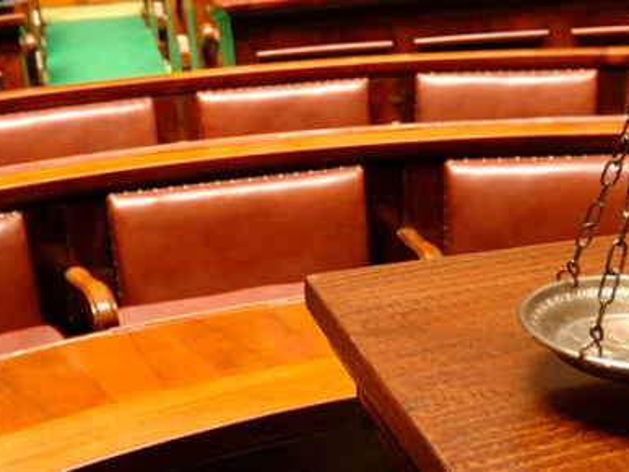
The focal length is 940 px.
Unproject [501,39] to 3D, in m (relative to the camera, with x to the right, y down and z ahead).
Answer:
(0.72, -0.76, 3.72)

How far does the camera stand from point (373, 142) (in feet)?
6.06

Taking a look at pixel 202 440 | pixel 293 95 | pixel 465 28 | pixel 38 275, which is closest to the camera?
pixel 202 440

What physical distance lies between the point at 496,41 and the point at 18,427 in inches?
120

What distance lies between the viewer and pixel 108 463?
3.19 feet

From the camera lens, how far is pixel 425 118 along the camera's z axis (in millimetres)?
2592

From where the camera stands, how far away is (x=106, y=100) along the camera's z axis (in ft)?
8.23

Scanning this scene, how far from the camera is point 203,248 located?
1691mm

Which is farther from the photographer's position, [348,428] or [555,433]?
[348,428]

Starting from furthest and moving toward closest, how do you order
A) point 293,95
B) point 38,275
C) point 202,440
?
point 293,95 → point 38,275 → point 202,440

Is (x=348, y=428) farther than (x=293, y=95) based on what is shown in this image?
No

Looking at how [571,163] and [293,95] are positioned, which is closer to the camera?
[571,163]

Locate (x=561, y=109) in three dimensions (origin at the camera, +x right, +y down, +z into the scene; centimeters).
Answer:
(63, -32, 248)

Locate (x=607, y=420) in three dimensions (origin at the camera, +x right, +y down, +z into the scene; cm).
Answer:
(20, 13, 66)

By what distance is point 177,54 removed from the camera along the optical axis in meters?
5.03

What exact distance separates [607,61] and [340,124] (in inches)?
30.0

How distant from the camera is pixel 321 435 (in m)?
1.10

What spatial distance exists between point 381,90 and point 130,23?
15.9 ft

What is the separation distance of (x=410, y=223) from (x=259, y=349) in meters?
0.78

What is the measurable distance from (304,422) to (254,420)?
0.06 meters

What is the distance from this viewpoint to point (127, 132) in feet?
7.90

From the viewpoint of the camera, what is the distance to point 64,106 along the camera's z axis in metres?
2.44

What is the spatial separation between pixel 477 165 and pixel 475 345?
40.9 inches
